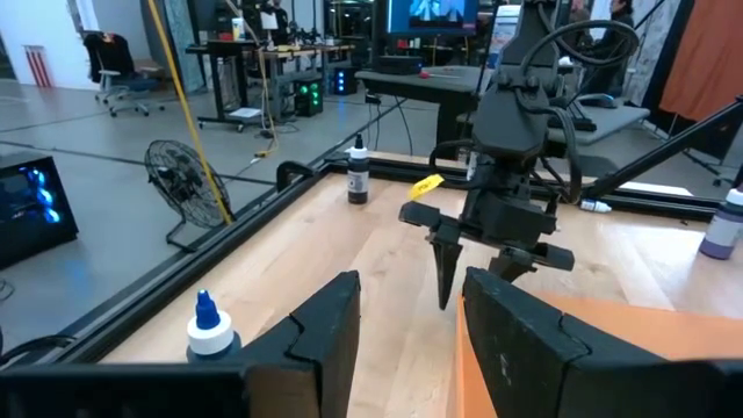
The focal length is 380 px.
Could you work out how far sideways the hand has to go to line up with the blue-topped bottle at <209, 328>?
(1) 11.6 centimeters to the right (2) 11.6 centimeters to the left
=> (2) 11.6 centimeters to the left
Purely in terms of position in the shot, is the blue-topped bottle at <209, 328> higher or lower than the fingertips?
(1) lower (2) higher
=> (1) lower
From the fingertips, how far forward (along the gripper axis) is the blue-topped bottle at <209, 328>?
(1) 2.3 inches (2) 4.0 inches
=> (2) 4.0 inches
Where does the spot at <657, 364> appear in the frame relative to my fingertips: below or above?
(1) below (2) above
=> (1) below
